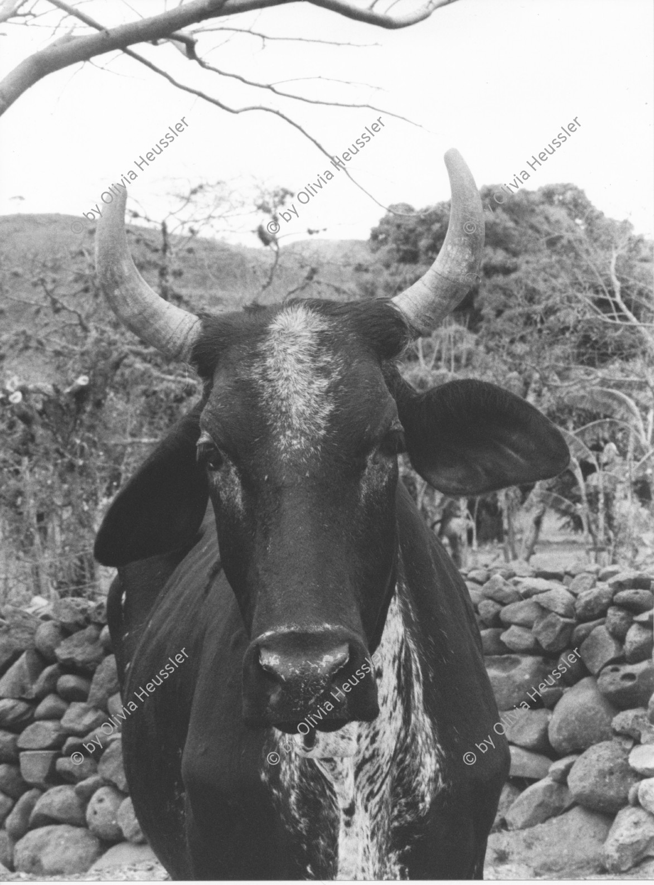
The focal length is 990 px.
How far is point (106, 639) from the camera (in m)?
7.719
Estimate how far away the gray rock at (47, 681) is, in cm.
779.7
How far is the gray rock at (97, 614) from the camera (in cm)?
779.7
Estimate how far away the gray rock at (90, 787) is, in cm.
720.7
